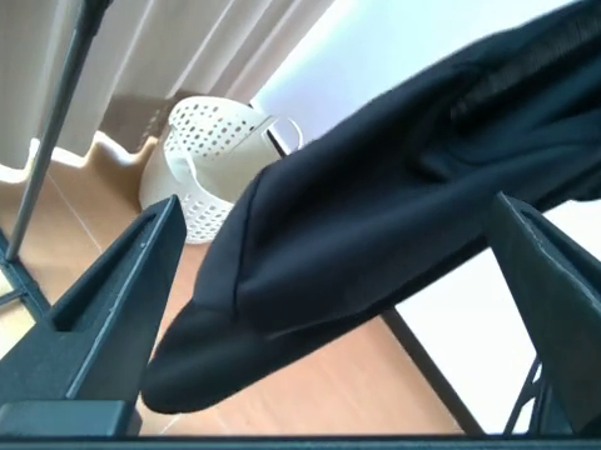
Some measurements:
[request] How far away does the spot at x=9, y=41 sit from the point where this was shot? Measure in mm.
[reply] around 735 millimetres
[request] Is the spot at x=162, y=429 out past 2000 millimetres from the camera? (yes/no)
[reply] no
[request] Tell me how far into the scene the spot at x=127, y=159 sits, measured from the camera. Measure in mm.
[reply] around 1328 millimetres
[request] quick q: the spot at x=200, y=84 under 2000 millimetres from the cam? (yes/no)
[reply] yes
